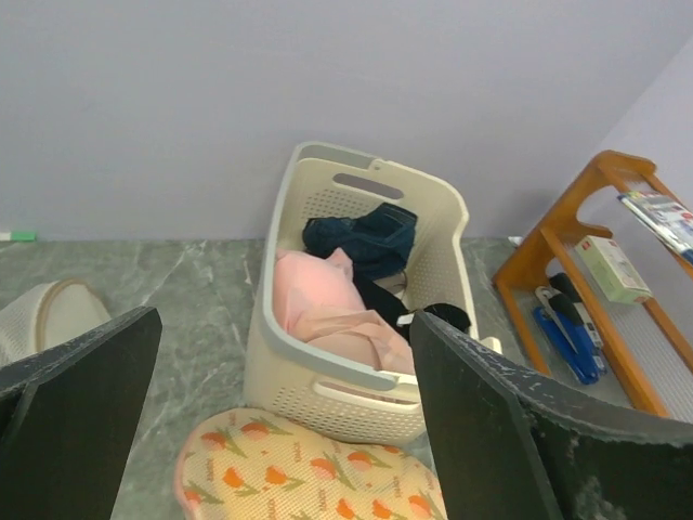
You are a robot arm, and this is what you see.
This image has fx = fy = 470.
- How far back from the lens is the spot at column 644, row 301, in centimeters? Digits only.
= 75.6
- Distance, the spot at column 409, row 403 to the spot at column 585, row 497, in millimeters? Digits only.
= 447
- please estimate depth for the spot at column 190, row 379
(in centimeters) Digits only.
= 57.4
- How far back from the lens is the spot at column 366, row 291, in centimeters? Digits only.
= 69.0
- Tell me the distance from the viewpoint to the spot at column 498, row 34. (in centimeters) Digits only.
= 66.5
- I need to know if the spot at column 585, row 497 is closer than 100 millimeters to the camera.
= yes
